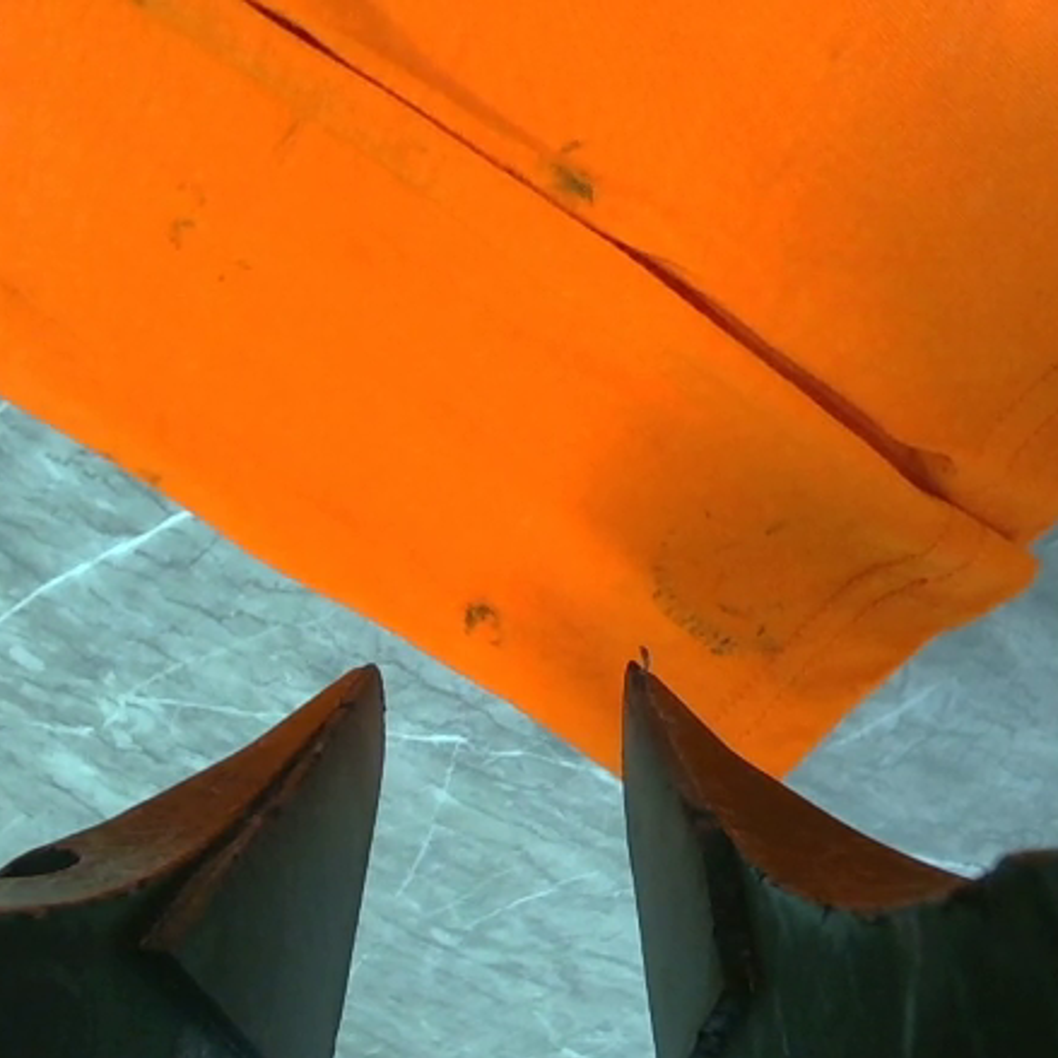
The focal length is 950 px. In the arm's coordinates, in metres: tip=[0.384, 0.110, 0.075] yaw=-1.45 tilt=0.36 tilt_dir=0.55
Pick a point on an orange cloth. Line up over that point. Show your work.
Orange cloth: at (586, 336)
Where the gripper would land: (551, 521)
Error right in the image ≈ 0.006 m
Error up in the image ≈ 0.040 m
Image right, in the arm's axes = (cos(yaw), sin(yaw)) = (cos(-1.45), sin(-1.45)) = (0.121, -0.993)
Image up, in the arm's axes = (-sin(yaw), cos(yaw)) = (0.993, 0.121)
Move = error right × image right + error up × image up = 0.006 × (0.121, -0.993) + 0.040 × (0.993, 0.121) = (0.040, -0.001) m
Target = tip + move = (0.384, 0.110) + (0.040, -0.001) = (0.424, 0.109) m
Length of the move = √(0.040² + (-0.001)²) = 0.040 m
Lined up already (within 0.02 m)? 0.040 ≥ 0.02, so no
